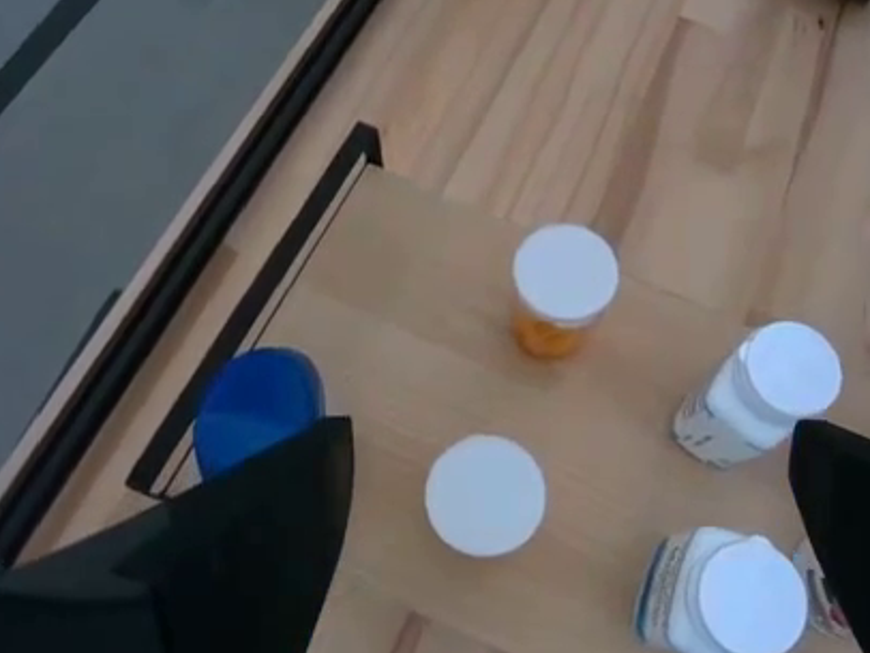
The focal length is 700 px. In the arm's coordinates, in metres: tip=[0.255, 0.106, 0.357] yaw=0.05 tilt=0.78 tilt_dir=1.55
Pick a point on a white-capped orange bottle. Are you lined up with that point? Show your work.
White-capped orange bottle: at (564, 257)
Going straight down, the gripper lands at: (513, 585)
Error right in the image ≈ 0.017 m
Error up in the image ≈ 0.128 m
Image right, in the arm's axes = (cos(yaw), sin(yaw)) = (cos(0.05), sin(0.05)) = (0.999, 0.050)
Image up, in the arm's axes = (-sin(yaw), cos(yaw)) = (-0.050, 0.999)
Move = error right · image right + error up · image up = 0.017 · (0.999, 0.050) + 0.128 · (-0.050, 0.999) = (0.011, 0.129) m
New position = tip + move = (0.255, 0.106) + (0.011, 0.129) = (0.266, 0.235) m
Distance to move = √(0.011² + 0.129²) = 0.129 m
Lined up (within 0.02 m)? 0.129 ≥ 0.02, so no
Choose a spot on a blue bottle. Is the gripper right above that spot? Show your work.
Blue bottle: at (264, 397)
Going straight down, the gripper lands at: (513, 585)
Error right in the image ≈ -0.091 m
Error up in the image ≈ 0.052 m
Image right, in the arm's axes = (cos(yaw), sin(yaw)) = (cos(0.05), sin(0.05)) = (0.999, 0.050)
Image up, in the arm's axes = (-sin(yaw), cos(yaw)) = (-0.050, 0.999)
Move = error right · image right + error up · image up = -0.091 · (0.999, 0.050) + 0.052 · (-0.050, 0.999) = (-0.094, 0.047) m
New position = tip + move = (0.255, 0.106) + (-0.094, 0.047) = (0.161, 0.153) m
Distance to move = √((-0.094)² + 0.047²) = 0.105 m
Lined up (within 0.02 m)? 0.105 ≥ 0.02, so no
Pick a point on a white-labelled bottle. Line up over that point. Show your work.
White-labelled bottle: at (772, 386)
Going straight down, the gripper lands at: (513, 585)
Error right in the image ≈ 0.099 m
Error up in the image ≈ 0.068 m
Image right, in the arm's axes = (cos(yaw), sin(yaw)) = (cos(0.05), sin(0.05)) = (0.999, 0.050)
Image up, in the arm's axes = (-sin(yaw), cos(yaw)) = (-0.050, 0.999)
Move = error right · image right + error up · image up = 0.099 · (0.999, 0.050) + 0.068 · (-0.050, 0.999) = (0.096, 0.073) m
New position = tip + move = (0.255, 0.106) + (0.096, 0.073) = (0.351, 0.179) m
Distance to move = √(0.096² + 0.073²) = 0.121 m
Lined up already (within 0.02 m)? 0.121 ≥ 0.02, so no
